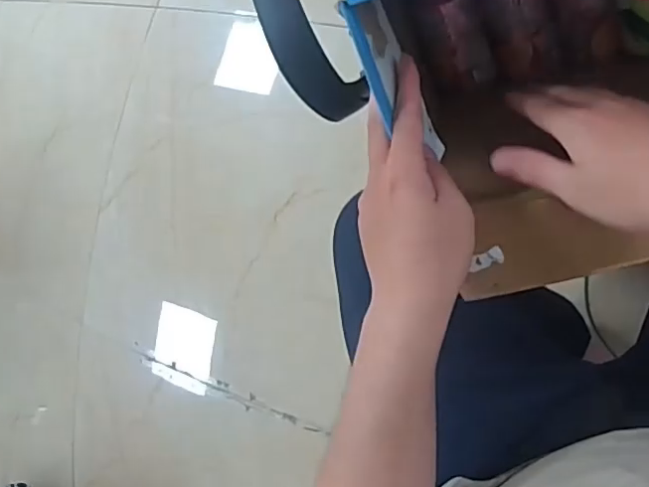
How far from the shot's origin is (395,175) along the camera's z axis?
39.3cm

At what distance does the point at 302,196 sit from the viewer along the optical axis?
4.175ft

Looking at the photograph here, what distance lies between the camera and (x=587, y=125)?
0.358 metres

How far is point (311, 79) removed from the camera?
24.42 inches

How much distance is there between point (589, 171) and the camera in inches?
13.87

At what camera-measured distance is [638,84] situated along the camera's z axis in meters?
0.511

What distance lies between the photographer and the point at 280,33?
617 millimetres

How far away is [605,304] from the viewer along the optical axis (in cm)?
98.0

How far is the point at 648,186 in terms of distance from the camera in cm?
31.8

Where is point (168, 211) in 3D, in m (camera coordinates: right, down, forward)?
(-0.368, -0.068, 1.397)

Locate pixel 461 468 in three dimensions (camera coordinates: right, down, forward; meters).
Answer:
(0.108, 0.196, 0.495)
